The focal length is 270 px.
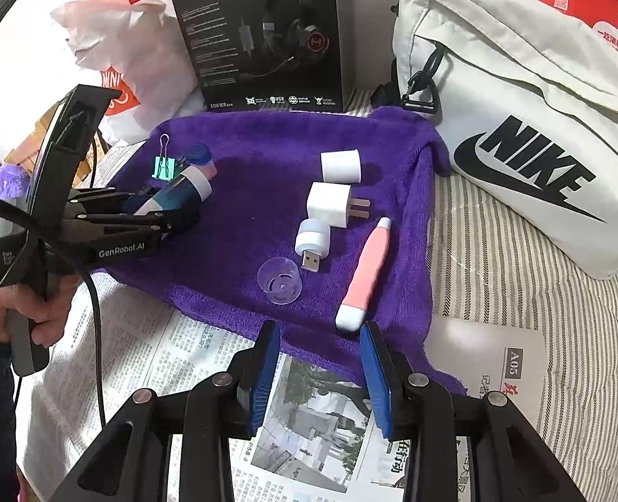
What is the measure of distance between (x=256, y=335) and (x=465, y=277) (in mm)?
150

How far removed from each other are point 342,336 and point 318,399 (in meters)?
0.04

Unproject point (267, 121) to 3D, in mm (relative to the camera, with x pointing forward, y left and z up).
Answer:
(264, 45, 139)

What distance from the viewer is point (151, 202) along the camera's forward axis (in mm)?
204

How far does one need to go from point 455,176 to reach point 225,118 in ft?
0.85

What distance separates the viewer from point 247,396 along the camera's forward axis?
6.9 cm

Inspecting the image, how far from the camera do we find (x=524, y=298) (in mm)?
154

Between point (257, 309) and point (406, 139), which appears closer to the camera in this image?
point (257, 309)

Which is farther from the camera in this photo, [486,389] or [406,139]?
[406,139]

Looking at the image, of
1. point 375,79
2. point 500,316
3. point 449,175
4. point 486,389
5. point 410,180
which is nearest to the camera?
point 486,389

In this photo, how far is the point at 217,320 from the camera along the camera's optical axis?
0.488 ft

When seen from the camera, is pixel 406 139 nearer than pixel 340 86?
Yes

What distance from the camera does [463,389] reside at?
10.9 centimetres

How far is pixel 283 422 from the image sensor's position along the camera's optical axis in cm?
13.9

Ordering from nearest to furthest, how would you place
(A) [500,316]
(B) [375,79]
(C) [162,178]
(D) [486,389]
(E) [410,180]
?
(D) [486,389] → (A) [500,316] → (E) [410,180] → (C) [162,178] → (B) [375,79]

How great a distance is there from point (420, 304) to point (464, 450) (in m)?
0.10

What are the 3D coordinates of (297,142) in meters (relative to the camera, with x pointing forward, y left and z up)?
(0.263, 0.013, 0.113)

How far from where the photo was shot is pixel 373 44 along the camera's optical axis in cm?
28.8

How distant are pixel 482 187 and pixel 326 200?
0.15 meters

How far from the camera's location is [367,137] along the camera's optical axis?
0.771 ft

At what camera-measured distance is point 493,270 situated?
172 millimetres

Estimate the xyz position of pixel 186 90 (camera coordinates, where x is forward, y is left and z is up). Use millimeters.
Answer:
(324, 186, 242)

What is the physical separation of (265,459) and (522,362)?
0.17 meters
